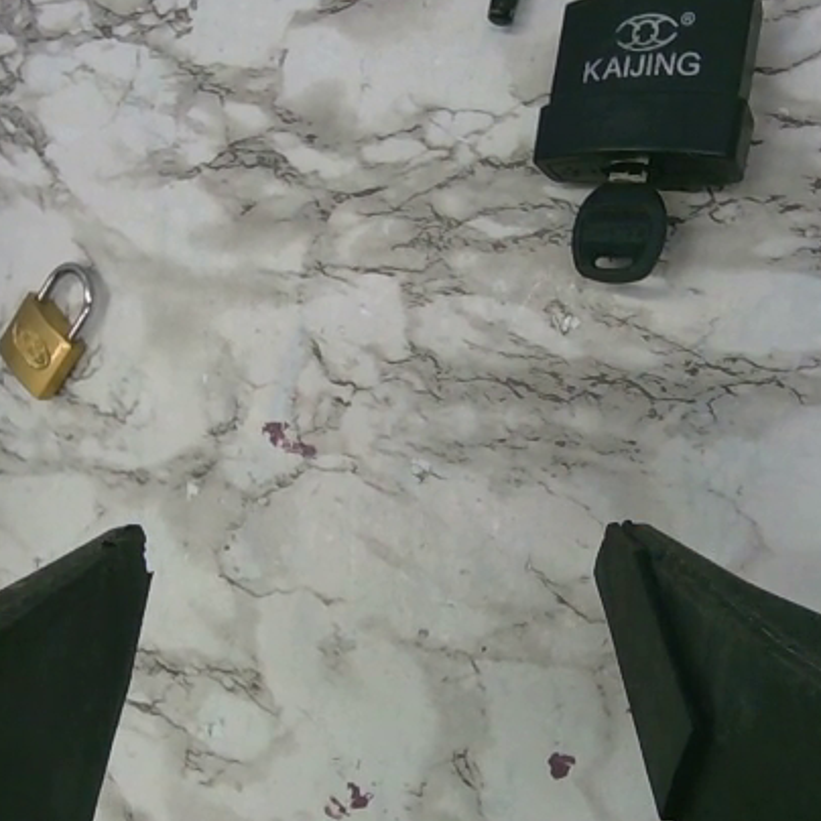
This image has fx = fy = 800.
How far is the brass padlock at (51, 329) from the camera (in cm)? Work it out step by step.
Physical span ~ 5.6 cm
Edge pixels: (19, 378), (88, 275)
Span in pixels = sqrt((88 - 19)**2 + (378 - 275)**2) = 124 px
Depth = focal length * physical span / span in pixels = 800 * 5.6 / 124 = 36.1 cm
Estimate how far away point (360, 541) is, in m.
0.284
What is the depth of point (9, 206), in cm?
36.3
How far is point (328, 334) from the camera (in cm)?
28.8
